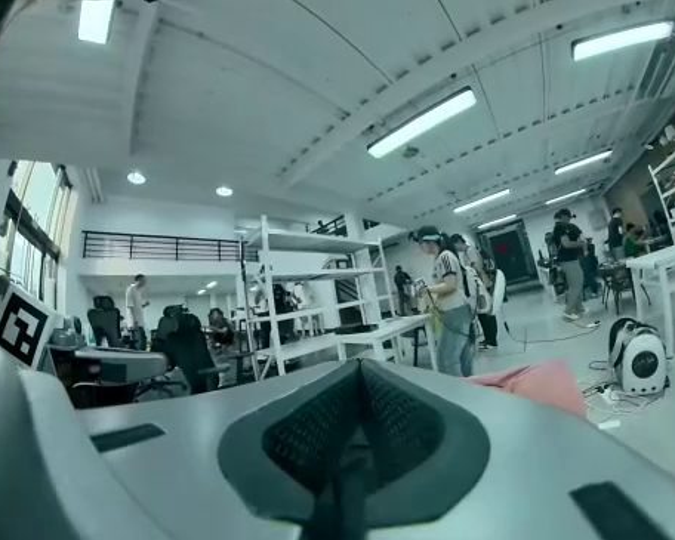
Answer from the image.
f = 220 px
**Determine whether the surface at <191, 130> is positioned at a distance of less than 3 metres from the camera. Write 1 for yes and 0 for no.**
1

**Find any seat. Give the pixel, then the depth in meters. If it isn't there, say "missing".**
<542, 386>, 0.27 metres

